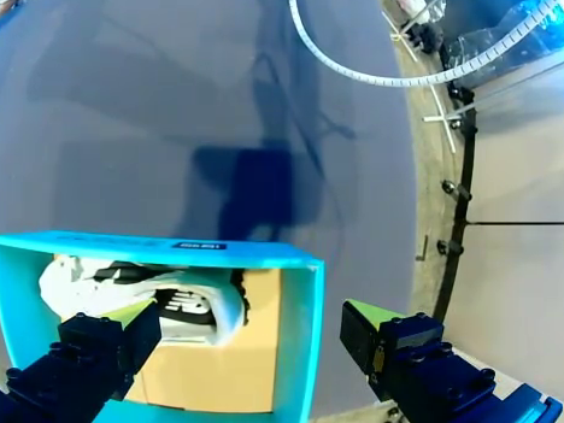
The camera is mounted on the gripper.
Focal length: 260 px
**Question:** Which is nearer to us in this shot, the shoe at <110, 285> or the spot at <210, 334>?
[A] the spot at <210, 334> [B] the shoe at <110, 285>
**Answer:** [B]

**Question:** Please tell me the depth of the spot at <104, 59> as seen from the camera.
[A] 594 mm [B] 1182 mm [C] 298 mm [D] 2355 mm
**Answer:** [C]

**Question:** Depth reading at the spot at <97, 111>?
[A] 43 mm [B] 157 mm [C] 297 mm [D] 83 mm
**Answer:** [C]

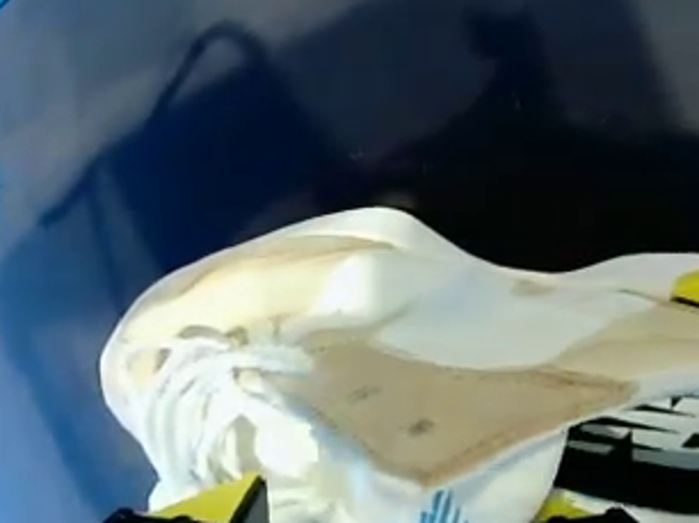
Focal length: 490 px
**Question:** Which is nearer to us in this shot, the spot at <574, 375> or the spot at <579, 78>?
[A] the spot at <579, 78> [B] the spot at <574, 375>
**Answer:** [B]

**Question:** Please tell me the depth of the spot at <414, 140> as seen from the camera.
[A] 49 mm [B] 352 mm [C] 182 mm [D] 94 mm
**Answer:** [C]

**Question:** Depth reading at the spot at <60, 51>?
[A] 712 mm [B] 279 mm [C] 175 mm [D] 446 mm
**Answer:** [B]

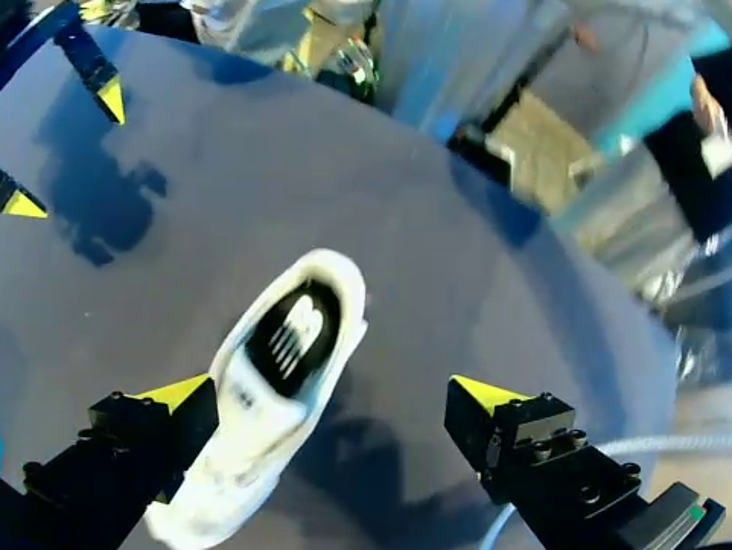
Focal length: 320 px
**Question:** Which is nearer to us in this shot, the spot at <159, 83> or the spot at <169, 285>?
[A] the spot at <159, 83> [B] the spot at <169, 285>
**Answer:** [B]

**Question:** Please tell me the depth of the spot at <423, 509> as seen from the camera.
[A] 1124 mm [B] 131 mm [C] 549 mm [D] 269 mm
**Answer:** [D]

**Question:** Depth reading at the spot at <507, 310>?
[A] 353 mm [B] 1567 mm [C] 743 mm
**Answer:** [A]

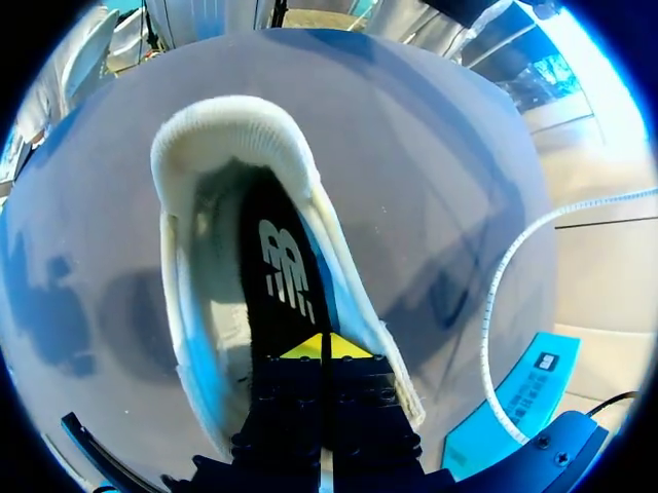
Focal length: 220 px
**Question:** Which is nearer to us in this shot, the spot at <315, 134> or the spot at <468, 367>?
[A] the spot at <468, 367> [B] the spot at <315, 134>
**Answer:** [B]

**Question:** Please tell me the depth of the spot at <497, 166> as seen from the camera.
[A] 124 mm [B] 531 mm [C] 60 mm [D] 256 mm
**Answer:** [D]

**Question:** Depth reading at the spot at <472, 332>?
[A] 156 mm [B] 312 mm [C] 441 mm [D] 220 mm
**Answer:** [D]

